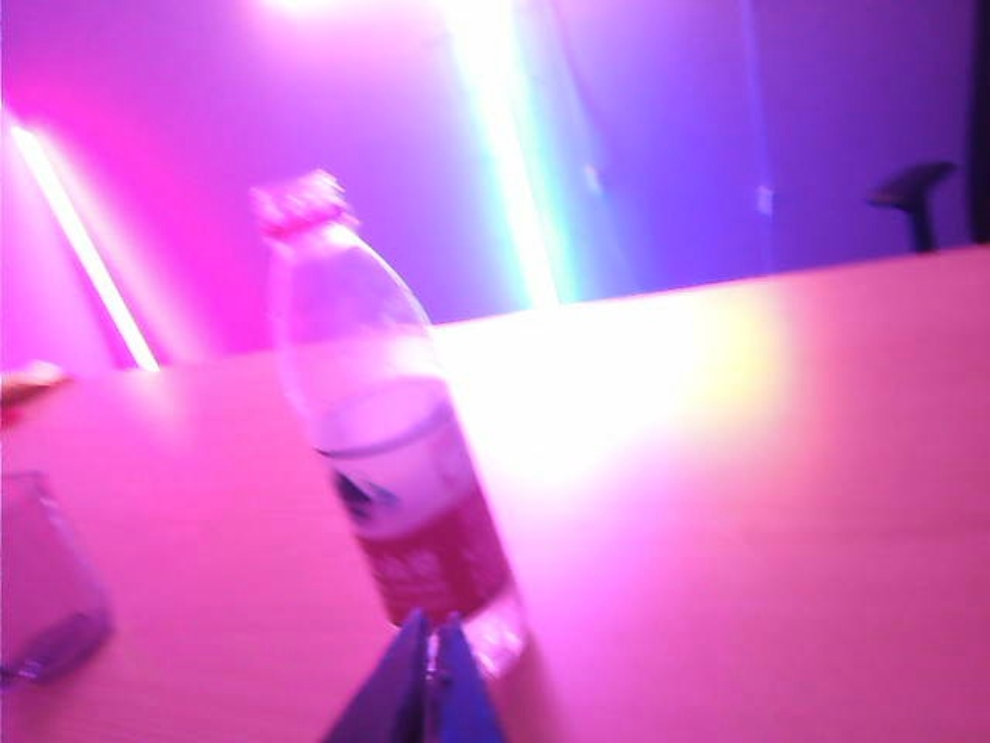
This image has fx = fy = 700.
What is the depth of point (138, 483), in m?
0.637
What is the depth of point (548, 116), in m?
1.810
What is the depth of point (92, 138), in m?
2.174
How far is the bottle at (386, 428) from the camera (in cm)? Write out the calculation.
True span ~ 5.7 cm
Opposite edges: (318, 451), (451, 407)
Span in the image = sqrt((451 - 318)**2 + (451 - 407)**2) = 140 px
Depth = focal length * true span / span in the image = 700 * 5.7 / 140 = 28.5 cm
